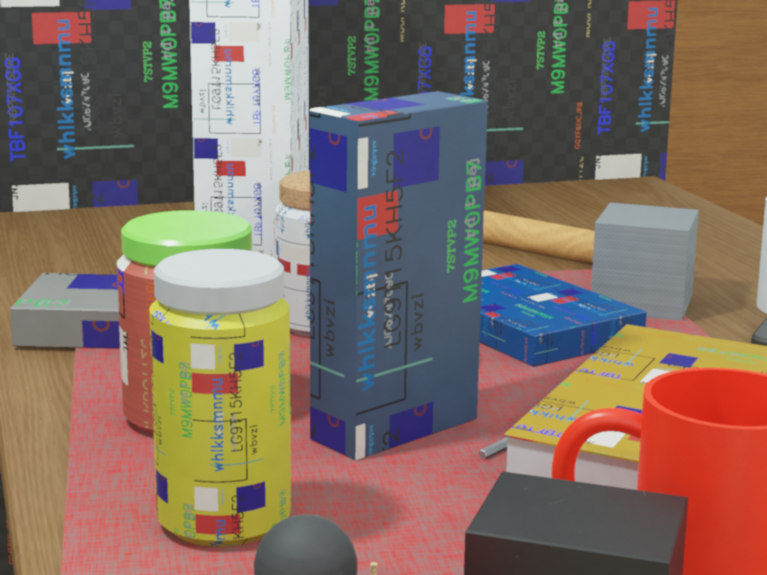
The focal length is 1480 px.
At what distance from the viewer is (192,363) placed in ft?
2.110

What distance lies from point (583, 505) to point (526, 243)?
61.3cm

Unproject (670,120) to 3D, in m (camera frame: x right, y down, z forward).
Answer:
(0.863, -0.500, 4.453)

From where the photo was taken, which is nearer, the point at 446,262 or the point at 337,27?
the point at 446,262

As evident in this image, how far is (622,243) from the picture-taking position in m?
1.000

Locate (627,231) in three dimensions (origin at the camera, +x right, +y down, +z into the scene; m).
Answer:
(0.164, -0.037, 0.997)

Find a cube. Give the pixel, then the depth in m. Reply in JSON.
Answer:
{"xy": [645, 257], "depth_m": 0.998}

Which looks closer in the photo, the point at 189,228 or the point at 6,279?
the point at 189,228

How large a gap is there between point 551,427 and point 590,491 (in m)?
0.159

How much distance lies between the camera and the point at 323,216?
29.53 inches

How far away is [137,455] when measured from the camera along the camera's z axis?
0.772 meters

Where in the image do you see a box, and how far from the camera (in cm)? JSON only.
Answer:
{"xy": [546, 316], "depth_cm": 93.9}

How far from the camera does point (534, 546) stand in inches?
21.09

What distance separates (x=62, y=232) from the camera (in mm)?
1215

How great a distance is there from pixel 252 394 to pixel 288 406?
1.18 inches

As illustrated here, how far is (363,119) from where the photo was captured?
28.31 inches

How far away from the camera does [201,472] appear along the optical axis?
65.7 centimetres

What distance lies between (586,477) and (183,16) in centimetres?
70.3
